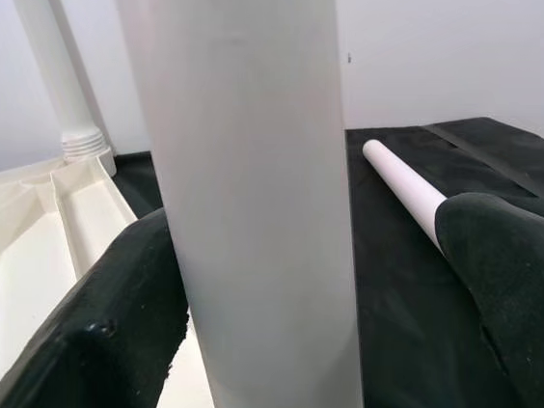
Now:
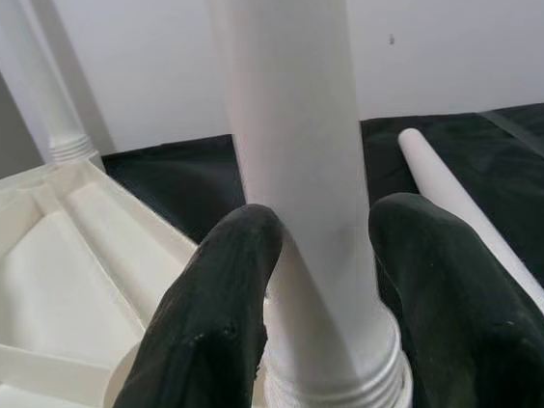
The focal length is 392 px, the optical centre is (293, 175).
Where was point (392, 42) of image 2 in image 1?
[349, 61]
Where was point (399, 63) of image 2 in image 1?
[356, 80]
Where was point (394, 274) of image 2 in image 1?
on the gripper
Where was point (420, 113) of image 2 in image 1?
[374, 125]
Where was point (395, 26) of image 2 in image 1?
[353, 46]
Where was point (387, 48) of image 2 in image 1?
[345, 66]
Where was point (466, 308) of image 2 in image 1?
on the gripper
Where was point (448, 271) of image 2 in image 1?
on the gripper
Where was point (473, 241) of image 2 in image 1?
on the gripper
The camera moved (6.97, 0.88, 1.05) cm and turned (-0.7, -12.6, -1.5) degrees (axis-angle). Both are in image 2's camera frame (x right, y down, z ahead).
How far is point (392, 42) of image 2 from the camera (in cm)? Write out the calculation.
Match in image 1: (349, 61)
Lens distortion: small
Without the rotation = (349, 61) rotated by (0.7, 12.6, 1.5) degrees = (445, 52)
Parallax in x = 445 − 392 = 53 px
Pixels from centre = 445 − 293 = 152 px
Depth = (focal length × move right − pixels from centre × move ahead) ÷ parallax = (392 × 6.97 − 152 × 1.05) ÷ 53 = (2732.24 − 159.6) ÷ 53 = 2572.64 ÷ 53 = 48.5 cm
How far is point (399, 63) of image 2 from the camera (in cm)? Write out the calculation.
Match in image 1: (356, 80)
Lens distortion: small
Without the rotation = (356, 80) rotated by (0.7, 12.6, 1.5) degrees = (452, 72)
Parallax in x = 452 − 399 = 53 px
Pixels from centre = 452 − 293 = 159 px
Depth = (focal length × move right − pixels from centre × move ahead) ÷ parallax = (392 × 6.97 − 159 × 1.05) ÷ 53 = (2732.24 − 166.95) ÷ 53 = 2565.29 ÷ 53 = 48.4 cm
